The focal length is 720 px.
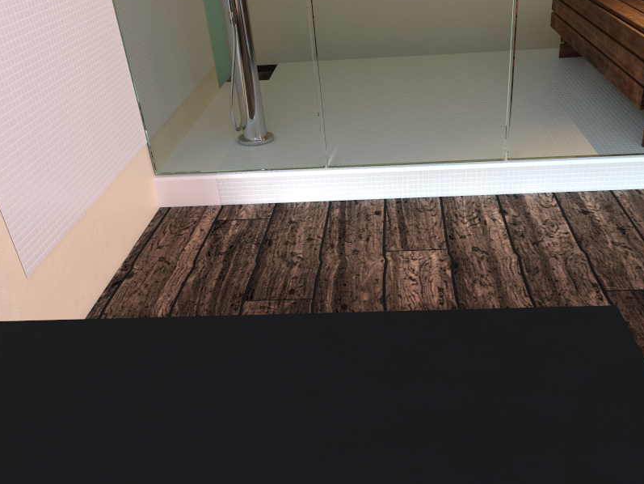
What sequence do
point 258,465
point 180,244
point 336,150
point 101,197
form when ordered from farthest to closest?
1. point 336,150
2. point 180,244
3. point 101,197
4. point 258,465

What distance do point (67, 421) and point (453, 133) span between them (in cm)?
231

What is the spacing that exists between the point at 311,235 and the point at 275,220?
0.20 m

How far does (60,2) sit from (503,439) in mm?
2057

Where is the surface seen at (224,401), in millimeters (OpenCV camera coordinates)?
(-69, 113, 504)

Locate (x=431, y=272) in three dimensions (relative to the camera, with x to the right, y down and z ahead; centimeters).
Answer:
(34, 10, 223)

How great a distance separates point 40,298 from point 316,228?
101 centimetres

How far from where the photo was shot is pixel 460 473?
42 cm

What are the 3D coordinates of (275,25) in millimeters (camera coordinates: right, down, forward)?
(-158, -744, 2516)

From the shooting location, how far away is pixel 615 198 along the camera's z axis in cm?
262

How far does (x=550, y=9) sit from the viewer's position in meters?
2.42

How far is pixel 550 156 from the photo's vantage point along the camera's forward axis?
2.67m

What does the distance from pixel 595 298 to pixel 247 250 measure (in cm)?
114

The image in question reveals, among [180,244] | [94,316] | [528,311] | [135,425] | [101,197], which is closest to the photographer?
[135,425]

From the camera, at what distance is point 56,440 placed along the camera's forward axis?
19.0 inches

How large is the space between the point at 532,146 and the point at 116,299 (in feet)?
5.15

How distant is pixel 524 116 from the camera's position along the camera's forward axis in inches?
102

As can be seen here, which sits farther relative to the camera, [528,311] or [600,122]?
[600,122]

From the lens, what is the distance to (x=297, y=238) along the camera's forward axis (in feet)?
8.29

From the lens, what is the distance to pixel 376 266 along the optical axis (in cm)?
229

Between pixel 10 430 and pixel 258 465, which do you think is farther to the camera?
pixel 10 430

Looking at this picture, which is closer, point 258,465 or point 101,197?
point 258,465

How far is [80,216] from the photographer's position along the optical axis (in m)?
2.15
